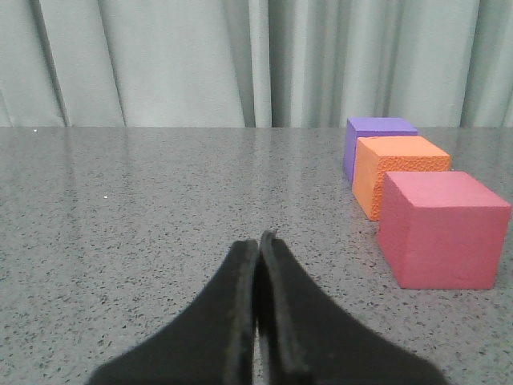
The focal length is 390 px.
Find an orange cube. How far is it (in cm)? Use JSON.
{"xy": [380, 154], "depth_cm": 32.8}
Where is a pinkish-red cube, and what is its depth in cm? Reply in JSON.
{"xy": [442, 232], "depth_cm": 24.1}
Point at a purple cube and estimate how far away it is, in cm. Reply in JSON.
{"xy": [361, 127], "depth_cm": 41.1}
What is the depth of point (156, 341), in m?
0.07
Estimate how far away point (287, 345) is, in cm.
6.6
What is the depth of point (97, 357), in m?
0.21
